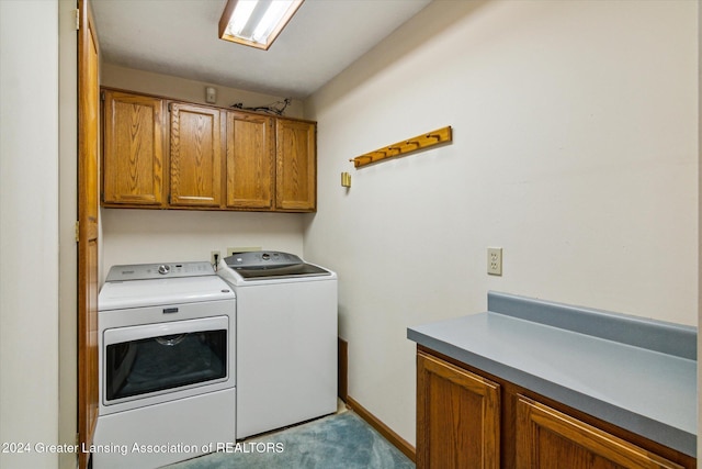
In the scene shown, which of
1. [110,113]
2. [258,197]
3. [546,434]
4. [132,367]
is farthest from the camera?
[258,197]

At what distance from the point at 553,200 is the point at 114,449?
238 cm

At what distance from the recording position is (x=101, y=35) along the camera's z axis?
6.92ft

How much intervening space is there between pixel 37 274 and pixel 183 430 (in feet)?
4.51

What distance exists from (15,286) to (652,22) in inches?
73.5

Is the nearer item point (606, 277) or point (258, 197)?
point (606, 277)

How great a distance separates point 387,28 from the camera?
203cm

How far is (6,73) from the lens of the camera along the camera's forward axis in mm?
753

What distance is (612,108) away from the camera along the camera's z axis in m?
1.12

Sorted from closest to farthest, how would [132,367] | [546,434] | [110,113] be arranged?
[546,434] < [132,367] < [110,113]

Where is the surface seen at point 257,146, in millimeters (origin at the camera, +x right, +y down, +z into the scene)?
(-737, -689, 2723)

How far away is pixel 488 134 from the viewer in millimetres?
1521

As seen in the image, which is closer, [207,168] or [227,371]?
[227,371]

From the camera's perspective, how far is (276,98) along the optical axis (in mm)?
3119

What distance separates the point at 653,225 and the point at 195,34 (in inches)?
95.5

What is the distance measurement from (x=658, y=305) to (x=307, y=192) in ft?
7.80

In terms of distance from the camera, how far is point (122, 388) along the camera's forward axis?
5.99ft

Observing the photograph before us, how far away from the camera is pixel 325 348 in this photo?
2396 mm

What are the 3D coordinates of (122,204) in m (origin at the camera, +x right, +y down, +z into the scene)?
(-1.52, -0.20, 2.31)

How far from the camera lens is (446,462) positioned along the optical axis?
1112mm

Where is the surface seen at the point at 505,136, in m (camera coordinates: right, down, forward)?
(0.65, -0.41, 1.46)

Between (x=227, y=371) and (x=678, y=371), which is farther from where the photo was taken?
(x=227, y=371)

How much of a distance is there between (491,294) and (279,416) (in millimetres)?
1579
